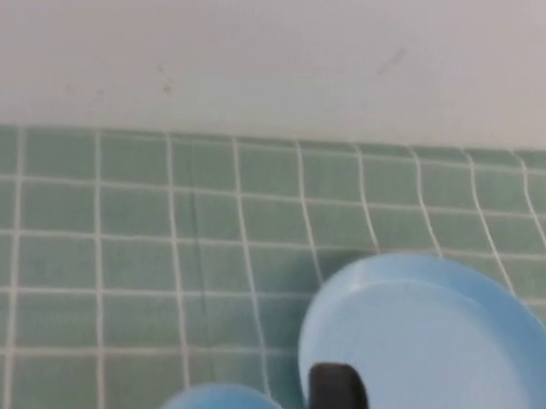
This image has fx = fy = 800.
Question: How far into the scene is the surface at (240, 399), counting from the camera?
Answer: 364 mm or so.

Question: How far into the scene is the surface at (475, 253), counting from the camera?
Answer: 589 mm or so.

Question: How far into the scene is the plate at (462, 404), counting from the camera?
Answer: 503 mm or so.

